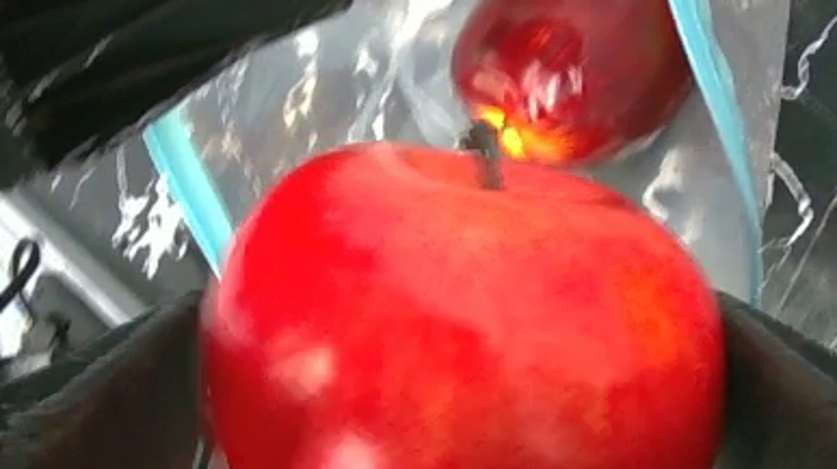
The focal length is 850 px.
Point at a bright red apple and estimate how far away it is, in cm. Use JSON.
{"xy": [463, 374], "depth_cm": 10.3}
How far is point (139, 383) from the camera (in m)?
0.115
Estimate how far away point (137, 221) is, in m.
0.526
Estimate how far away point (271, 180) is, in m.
0.454
